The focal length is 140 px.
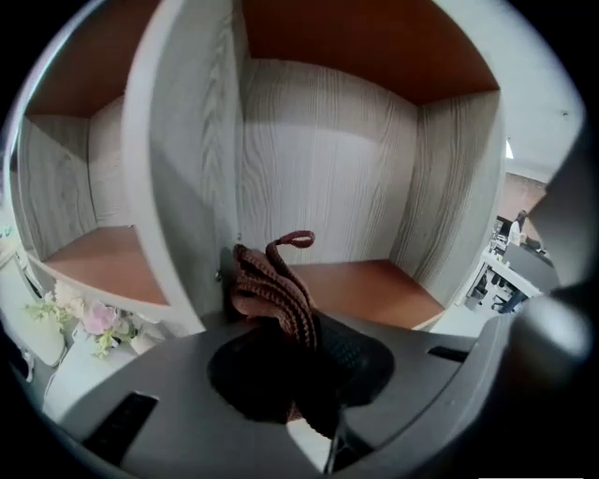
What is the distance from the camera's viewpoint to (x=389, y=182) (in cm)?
18.2

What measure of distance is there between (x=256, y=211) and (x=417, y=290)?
24.8cm

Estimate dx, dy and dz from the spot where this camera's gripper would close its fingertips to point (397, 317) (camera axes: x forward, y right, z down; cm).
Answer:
(1.5, 9.9, 3.4)

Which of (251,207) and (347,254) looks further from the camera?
(347,254)

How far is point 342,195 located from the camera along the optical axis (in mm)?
181

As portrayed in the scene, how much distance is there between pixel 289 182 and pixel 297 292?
0.13 m

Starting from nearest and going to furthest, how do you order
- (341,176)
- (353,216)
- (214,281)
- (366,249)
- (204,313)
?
(204,313)
(214,281)
(341,176)
(353,216)
(366,249)

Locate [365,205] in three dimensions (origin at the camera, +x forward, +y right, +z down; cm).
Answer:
(19.2, 9.6, -4.8)

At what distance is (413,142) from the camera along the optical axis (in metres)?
0.16

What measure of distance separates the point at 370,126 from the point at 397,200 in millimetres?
118

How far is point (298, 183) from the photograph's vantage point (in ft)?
0.55

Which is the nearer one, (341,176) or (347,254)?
(341,176)

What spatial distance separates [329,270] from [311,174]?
0.14m

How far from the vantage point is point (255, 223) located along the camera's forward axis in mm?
177

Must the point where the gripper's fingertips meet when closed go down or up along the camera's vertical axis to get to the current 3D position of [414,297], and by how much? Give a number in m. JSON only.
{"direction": "down", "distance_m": 0.025}

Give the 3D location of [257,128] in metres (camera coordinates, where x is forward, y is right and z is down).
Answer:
(0.133, -0.047, -0.125)

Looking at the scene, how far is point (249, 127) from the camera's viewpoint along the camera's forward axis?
0.13 metres

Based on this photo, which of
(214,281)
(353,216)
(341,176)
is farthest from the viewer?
(353,216)

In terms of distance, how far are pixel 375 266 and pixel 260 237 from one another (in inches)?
7.45

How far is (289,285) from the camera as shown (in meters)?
0.09

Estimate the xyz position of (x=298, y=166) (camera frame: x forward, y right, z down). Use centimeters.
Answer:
(15.9, -0.2, -8.7)

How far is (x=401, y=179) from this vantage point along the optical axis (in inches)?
7.15

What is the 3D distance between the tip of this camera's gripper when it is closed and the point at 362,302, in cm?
7.8

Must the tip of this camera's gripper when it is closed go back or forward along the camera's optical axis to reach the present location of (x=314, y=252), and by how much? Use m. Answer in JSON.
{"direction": "forward", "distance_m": 0.100}

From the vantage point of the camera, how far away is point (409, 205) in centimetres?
19.2

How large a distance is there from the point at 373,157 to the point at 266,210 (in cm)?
16.3

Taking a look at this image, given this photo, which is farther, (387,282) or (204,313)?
(387,282)
